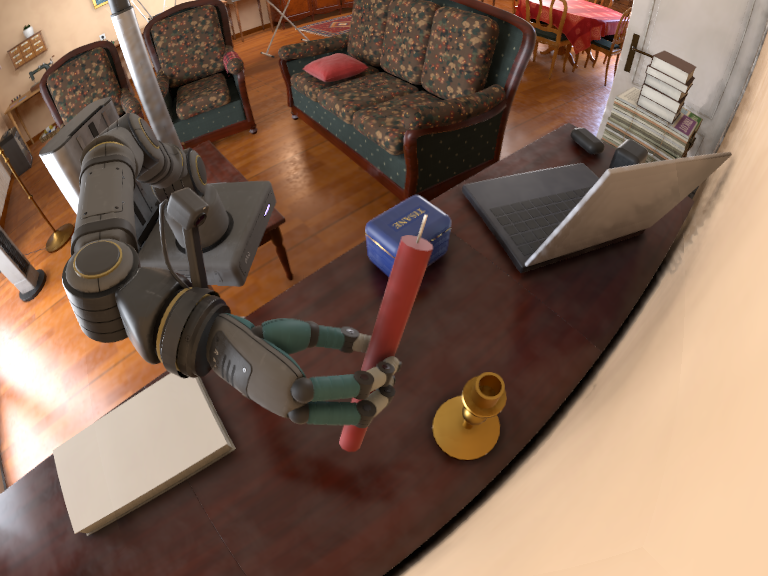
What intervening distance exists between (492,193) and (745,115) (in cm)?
66.0

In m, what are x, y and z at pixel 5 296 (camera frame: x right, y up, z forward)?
(-2.890, -0.065, 1.906)

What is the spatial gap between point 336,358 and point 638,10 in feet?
6.98

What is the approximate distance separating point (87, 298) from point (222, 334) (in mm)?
104

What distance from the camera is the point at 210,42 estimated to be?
2.47 m

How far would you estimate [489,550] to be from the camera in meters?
0.17

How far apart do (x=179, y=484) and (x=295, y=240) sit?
171.7 centimetres

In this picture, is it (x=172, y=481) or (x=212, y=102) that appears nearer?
(x=172, y=481)

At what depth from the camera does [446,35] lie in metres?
1.81

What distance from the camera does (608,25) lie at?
9.998 feet

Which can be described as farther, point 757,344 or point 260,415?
point 260,415

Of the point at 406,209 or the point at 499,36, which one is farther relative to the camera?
the point at 499,36

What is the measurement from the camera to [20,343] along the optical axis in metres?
1.66

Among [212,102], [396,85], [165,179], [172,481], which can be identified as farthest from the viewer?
[212,102]

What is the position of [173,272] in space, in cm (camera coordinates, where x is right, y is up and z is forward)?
(-14.7, 1.1, 23.9)

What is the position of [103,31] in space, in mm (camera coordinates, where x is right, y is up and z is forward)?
(-3891, 3558, 3447)

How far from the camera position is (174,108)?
261.1cm

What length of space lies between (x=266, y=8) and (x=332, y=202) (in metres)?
5.09

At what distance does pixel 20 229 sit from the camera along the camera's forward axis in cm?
238.0

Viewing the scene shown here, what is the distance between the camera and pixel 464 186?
0.75 m

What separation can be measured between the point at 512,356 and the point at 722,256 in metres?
0.38

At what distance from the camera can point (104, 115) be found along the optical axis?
603 mm

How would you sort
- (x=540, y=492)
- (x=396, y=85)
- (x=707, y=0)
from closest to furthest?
1. (x=540, y=492)
2. (x=707, y=0)
3. (x=396, y=85)
